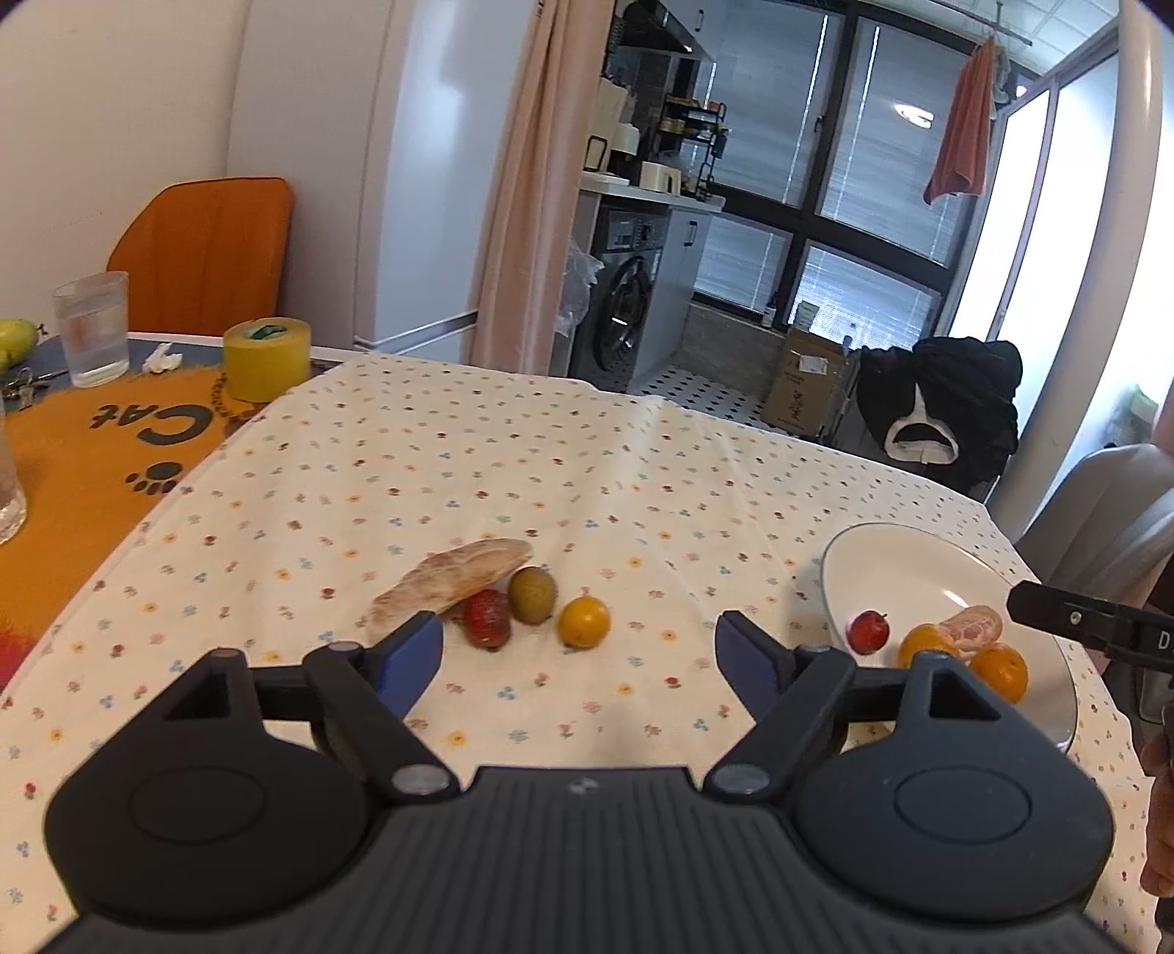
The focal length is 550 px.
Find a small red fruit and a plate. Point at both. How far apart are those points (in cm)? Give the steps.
Small red fruit: pixel (486, 610), depth ≈ 23.8 cm
Plate: pixel (907, 574), depth ≈ 32.8 cm
Gap in the image plane ≈ 26.8 cm
Depth gap = 32.8 - 23.8 = 9.0 cm
Straight-line distance = √(gap in the image plane² + depth gap²) = √(26.8² + 9.0²) = 28.3 cm
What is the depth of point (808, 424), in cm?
236.6
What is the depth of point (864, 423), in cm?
115.1
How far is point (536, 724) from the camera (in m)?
0.216
